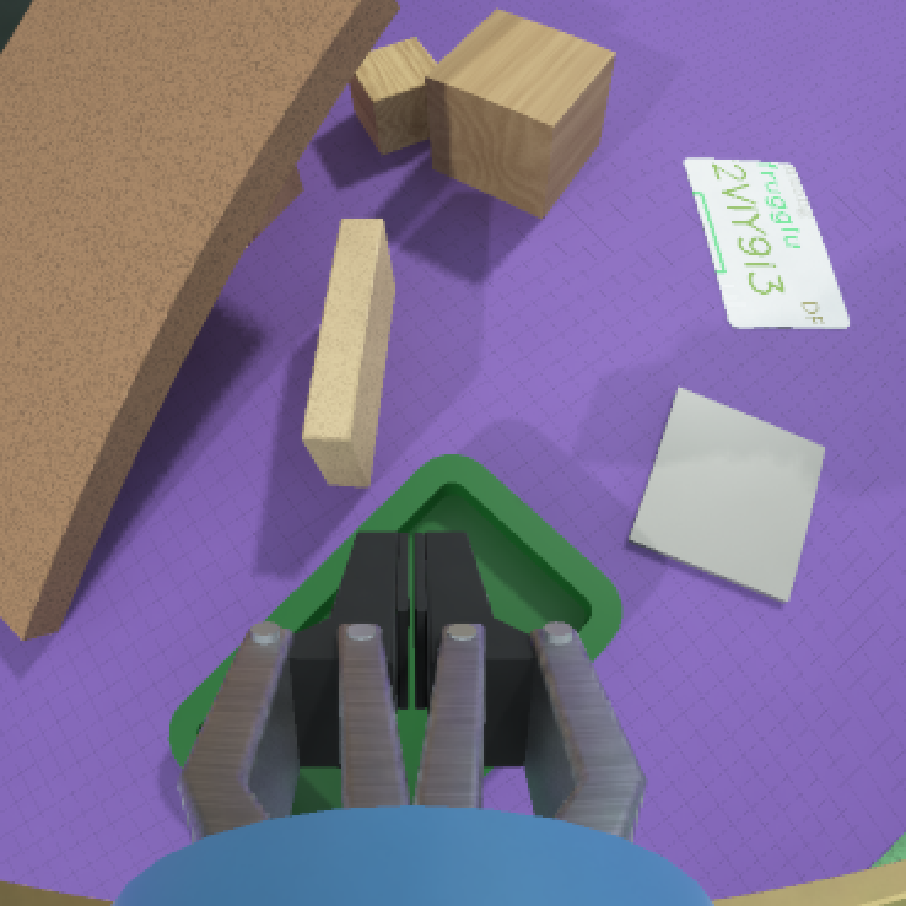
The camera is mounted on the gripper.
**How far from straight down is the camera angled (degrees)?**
21

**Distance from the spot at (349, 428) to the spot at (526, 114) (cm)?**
12.6

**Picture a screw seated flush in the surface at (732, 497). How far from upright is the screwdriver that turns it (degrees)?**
0

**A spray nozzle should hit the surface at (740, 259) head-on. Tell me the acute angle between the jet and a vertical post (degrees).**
0

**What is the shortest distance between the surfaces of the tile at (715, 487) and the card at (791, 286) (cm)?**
3.5

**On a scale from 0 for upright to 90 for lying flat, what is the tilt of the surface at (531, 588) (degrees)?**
90

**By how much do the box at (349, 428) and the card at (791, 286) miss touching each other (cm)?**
12.4

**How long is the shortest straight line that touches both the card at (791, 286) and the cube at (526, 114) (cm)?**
3.7

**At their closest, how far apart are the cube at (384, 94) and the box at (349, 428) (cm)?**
6.9

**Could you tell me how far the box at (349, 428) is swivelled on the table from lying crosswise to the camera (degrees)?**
85

